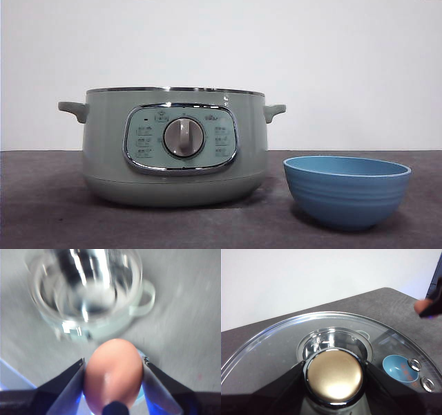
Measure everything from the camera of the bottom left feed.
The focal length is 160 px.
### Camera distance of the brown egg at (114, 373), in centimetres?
9.6

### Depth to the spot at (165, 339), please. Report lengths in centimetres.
41.3

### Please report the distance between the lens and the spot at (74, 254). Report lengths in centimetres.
37.0

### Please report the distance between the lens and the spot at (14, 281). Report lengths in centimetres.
48.0

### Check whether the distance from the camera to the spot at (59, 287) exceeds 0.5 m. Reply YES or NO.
NO

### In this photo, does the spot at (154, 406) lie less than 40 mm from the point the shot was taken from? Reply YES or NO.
NO

